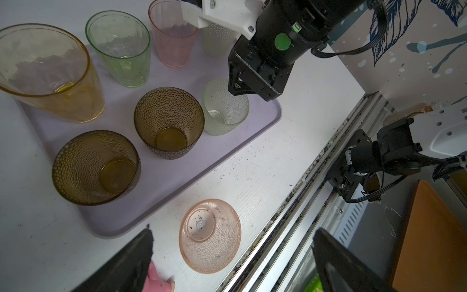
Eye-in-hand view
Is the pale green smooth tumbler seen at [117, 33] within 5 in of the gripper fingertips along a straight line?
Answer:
No
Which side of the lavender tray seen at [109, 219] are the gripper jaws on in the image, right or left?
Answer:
Right
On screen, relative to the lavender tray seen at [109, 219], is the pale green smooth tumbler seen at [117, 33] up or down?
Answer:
Up
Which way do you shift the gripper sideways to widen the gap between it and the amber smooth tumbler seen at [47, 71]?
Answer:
Right
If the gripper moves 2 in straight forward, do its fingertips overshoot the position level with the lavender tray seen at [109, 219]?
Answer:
No
